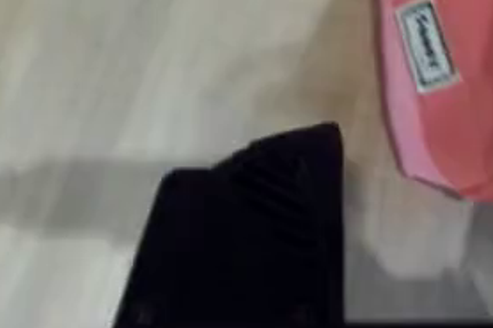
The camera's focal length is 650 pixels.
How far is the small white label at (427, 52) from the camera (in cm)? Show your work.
Actual size ≈ 3.6 cm
Edges: (411, 3), (439, 87)
Size in the image = sqrt((439 - 411)^2 + (87 - 3)^2) = 89 px
Depth = focal length * actual size / size in the image = 650 * 3.6 / 89 = 26.3 cm
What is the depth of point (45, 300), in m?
0.25
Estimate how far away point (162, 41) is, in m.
0.28
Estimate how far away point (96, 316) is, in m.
0.25
